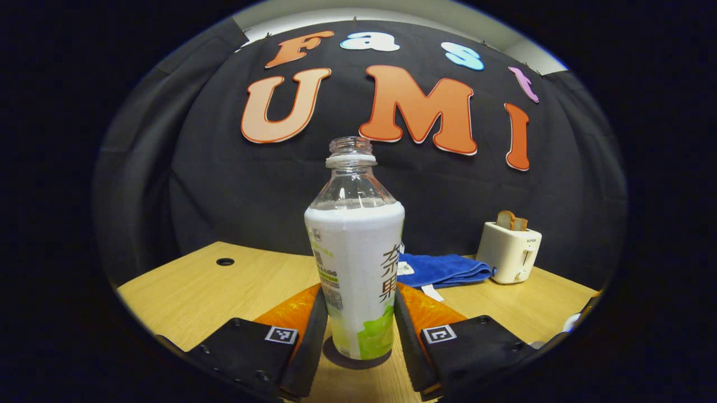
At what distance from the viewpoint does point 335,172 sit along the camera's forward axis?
0.098m

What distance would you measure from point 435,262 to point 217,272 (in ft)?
1.903

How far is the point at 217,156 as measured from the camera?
1.510 feet

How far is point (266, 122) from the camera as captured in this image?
457mm

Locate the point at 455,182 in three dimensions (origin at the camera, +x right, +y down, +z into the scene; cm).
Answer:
(29.8, -7.8, 48.5)

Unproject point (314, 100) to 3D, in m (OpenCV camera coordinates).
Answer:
(-0.132, -0.360, 0.446)

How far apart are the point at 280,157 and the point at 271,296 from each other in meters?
0.413

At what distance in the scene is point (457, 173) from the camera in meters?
0.479

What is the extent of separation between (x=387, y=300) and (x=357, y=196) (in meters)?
0.078

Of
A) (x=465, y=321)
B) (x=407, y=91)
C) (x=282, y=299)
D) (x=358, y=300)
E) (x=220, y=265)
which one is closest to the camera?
(x=465, y=321)

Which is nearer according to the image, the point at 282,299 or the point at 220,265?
the point at 282,299

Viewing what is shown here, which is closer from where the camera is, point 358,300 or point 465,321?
point 465,321

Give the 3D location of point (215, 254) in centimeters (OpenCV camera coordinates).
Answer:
(-44.2, 17.6, 40.4)

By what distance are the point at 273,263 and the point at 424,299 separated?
0.461 metres

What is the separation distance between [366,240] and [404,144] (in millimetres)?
449

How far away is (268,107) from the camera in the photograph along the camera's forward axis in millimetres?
455

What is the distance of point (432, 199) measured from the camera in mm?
491

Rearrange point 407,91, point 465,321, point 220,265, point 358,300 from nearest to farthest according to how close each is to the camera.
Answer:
point 465,321 < point 358,300 < point 220,265 < point 407,91

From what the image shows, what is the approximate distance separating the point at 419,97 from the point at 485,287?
0.650 meters

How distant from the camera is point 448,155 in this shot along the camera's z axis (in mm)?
463

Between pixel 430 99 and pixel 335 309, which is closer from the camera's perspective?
pixel 335 309

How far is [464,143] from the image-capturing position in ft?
1.473

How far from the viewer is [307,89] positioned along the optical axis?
44.5 centimetres
